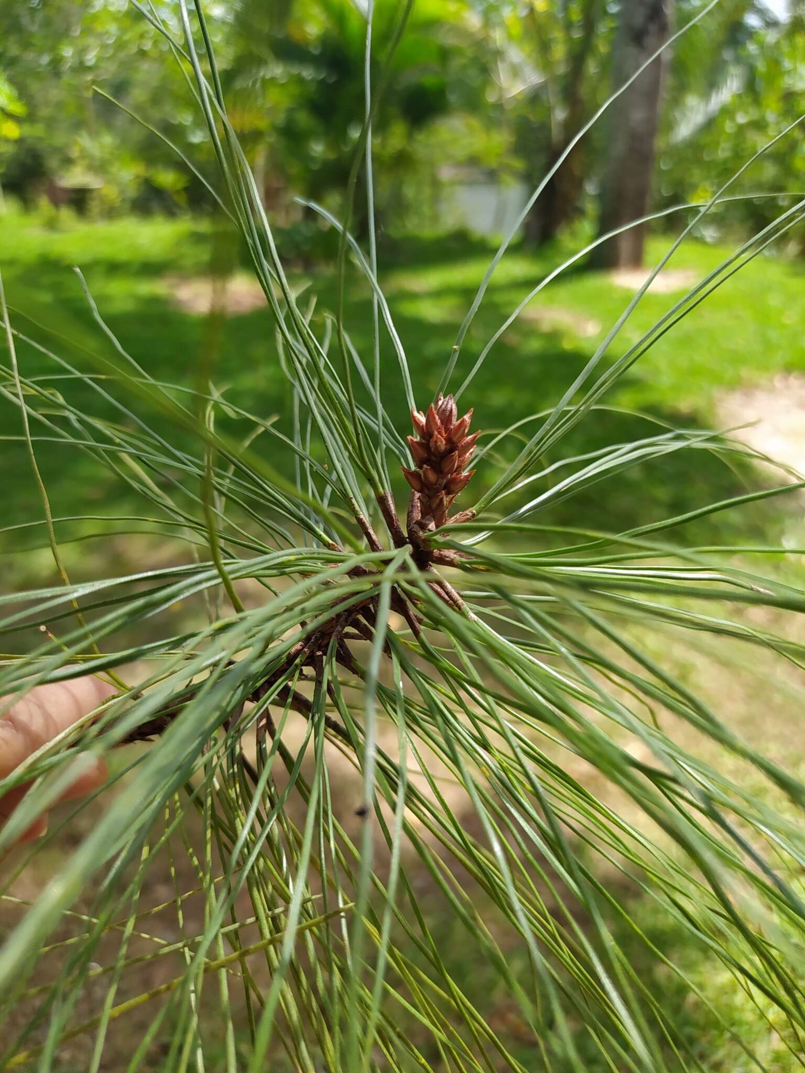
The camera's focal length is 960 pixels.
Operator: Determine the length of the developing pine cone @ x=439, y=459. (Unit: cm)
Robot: Roughly 2.7 cm at its longest.
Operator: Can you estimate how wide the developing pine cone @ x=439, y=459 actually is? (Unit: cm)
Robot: 1.2 cm or so.
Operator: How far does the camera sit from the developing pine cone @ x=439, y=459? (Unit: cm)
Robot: 19.5 cm, roughly.
